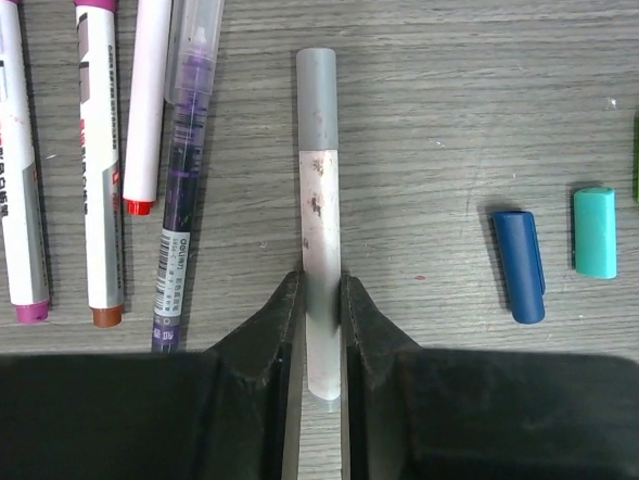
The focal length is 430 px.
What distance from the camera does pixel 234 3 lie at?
131mm

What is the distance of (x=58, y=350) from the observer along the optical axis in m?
0.155

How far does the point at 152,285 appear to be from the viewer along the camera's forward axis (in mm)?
151

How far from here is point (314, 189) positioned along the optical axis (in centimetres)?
13.5

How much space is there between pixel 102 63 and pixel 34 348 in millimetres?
103

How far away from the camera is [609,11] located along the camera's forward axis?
0.134m

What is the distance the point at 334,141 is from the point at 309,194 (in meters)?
0.018

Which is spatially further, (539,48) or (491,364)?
(539,48)

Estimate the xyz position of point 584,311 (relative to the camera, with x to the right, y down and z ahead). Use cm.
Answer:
(10.0, 2.7, 15.8)

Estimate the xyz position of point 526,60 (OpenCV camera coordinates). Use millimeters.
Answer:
(68, -59, 137)

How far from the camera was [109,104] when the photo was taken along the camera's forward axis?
0.129 meters

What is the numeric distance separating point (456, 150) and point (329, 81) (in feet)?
0.161

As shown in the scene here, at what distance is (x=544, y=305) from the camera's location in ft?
0.487

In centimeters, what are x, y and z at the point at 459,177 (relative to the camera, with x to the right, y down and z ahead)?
(4.8, -2.1, 14.5)

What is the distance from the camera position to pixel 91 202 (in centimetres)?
13.4

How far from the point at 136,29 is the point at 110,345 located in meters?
0.108

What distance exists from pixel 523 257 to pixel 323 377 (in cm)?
7.9

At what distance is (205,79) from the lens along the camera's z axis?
0.128 meters

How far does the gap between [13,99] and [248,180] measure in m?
0.073

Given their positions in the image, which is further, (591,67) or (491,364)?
(591,67)

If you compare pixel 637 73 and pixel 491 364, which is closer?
pixel 491 364
